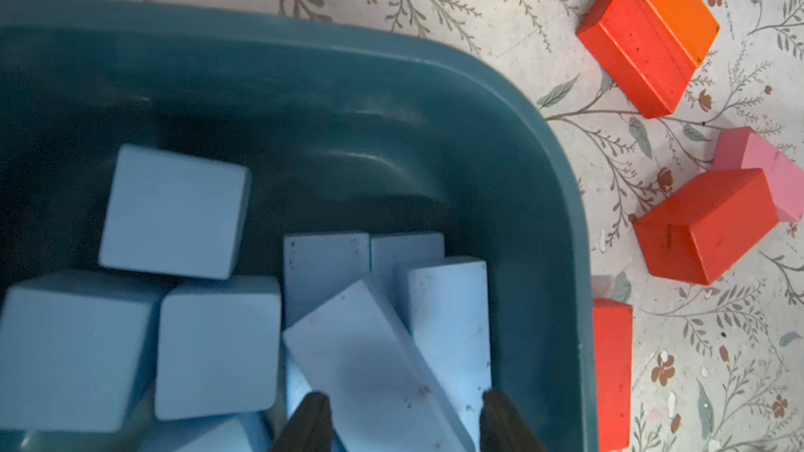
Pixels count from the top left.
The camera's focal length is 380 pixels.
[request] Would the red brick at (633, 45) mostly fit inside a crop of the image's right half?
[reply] yes
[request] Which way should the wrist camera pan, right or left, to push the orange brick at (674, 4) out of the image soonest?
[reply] left
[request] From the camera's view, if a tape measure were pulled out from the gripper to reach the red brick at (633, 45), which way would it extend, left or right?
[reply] right
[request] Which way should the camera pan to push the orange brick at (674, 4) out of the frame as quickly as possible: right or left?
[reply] left
